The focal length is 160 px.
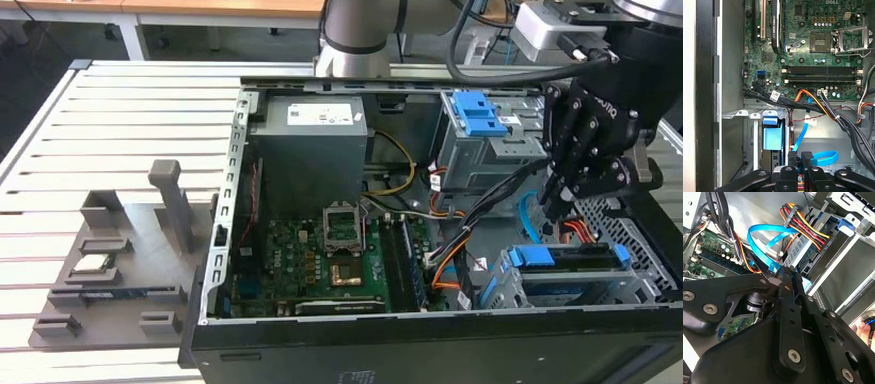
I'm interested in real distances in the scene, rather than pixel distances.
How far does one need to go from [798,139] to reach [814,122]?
0.04m

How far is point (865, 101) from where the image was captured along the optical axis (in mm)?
320

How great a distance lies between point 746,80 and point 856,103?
235 millimetres

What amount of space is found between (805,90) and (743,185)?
0.23m

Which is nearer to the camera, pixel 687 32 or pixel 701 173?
pixel 701 173

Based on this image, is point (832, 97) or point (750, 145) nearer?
point (832, 97)

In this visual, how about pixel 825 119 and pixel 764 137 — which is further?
pixel 825 119

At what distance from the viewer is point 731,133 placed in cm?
28.2

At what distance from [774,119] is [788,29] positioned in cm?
21.8

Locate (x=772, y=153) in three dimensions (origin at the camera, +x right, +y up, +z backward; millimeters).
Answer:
(-8, -70, -195)

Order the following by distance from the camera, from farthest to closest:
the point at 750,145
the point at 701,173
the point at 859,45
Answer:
the point at 750,145
the point at 859,45
the point at 701,173

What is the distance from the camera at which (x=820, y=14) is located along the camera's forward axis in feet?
1.05

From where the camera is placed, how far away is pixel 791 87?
0.33 meters

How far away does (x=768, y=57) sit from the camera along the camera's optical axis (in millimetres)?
331

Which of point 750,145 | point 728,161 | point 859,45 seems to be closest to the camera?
point 728,161

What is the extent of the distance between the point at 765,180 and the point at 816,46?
28.3 cm

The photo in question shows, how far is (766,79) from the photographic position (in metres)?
0.32

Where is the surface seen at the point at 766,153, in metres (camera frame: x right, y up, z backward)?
(-0.015, -0.071, -0.195)

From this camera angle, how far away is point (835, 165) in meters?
0.34

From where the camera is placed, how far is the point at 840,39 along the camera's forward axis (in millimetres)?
312

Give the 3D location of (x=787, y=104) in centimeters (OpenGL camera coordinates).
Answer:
(1.4, -1.4, -26.8)

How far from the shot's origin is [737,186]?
0.10m

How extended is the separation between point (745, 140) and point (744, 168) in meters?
0.06
